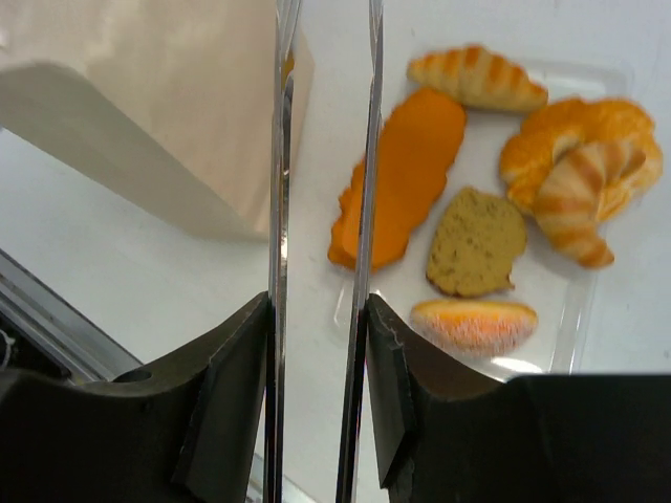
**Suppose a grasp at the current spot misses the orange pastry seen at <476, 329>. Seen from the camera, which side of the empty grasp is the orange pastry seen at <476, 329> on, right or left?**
right

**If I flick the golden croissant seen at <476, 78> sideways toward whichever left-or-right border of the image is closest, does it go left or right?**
right

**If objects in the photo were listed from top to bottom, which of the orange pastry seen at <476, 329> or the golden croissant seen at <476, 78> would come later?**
the orange pastry

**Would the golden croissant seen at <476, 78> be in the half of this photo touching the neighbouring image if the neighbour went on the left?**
no

